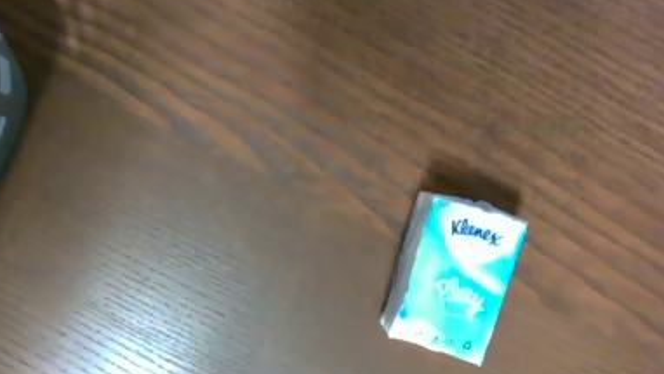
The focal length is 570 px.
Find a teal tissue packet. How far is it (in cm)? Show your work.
Position in the image: (464, 237)
Edges: (430, 348), (475, 202)
Size in the image = sqrt((475 - 430)^2 + (348 - 202)^2) = 153 px
Actual size ≈ 7.5 cm
Distance = focal length * actual size / size in the image = 570 * 7.5 / 153 = 27.9 cm
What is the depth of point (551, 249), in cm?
30.2
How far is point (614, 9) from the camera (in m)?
0.289
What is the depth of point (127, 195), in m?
0.310
